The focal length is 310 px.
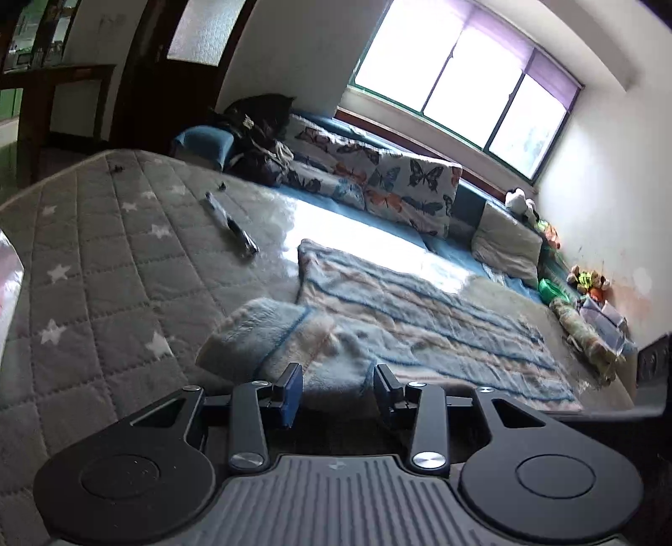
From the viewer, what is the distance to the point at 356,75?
218.1 cm

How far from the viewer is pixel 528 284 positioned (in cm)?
184.3

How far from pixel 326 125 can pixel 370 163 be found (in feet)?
1.209

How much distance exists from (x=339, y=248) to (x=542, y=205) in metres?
2.946

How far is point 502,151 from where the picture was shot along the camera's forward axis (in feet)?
8.155

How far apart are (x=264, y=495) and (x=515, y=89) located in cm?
330.8

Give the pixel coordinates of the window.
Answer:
(462, 76)

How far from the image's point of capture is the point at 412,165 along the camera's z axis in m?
1.741

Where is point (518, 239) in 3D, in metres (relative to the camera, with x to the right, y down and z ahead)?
(1.289, -0.385, 1.922)

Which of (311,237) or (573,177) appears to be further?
(573,177)

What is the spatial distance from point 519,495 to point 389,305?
30.8cm

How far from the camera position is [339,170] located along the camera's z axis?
1701mm

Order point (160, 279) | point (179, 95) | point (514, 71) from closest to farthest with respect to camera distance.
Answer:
point (160, 279)
point (179, 95)
point (514, 71)

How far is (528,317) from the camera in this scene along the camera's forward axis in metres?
0.523

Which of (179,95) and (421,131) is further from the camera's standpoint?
(421,131)

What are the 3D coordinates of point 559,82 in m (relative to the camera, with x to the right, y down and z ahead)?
(2.198, -2.081, 1.923)

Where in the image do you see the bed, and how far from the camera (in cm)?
[105,261], 22.4 cm

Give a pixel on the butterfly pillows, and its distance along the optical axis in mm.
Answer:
(403, 185), 1774 mm

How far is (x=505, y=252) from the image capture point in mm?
1932

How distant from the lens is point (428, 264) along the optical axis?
50.4cm
